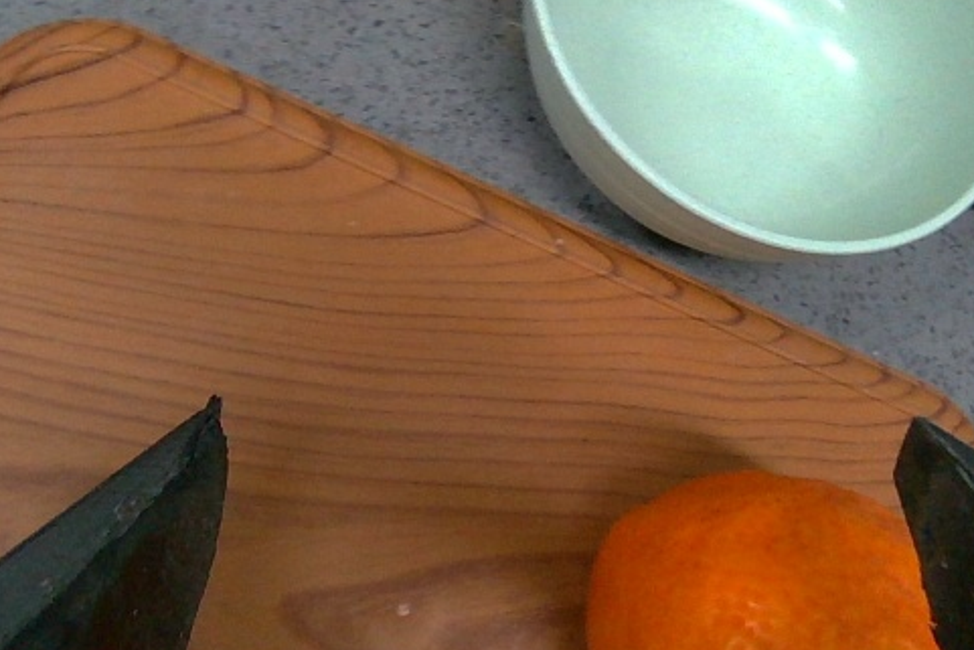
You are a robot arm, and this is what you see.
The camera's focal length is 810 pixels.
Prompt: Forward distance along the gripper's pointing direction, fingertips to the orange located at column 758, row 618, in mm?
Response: 12 mm forward.

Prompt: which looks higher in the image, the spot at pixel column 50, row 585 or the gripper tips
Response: In the image, the gripper tips appear higher than the spot at pixel column 50, row 585.

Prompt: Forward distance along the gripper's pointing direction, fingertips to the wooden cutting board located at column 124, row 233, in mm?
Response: 101 mm forward.

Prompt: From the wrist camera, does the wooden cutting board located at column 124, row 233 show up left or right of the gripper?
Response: It's left for the wooden cutting board located at column 124, row 233.

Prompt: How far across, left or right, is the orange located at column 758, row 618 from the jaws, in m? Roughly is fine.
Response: For the orange located at column 758, row 618: 0.04 m to the right.

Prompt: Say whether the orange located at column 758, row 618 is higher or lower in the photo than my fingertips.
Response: In the photo, the orange located at column 758, row 618 appears lower than the fingertips.

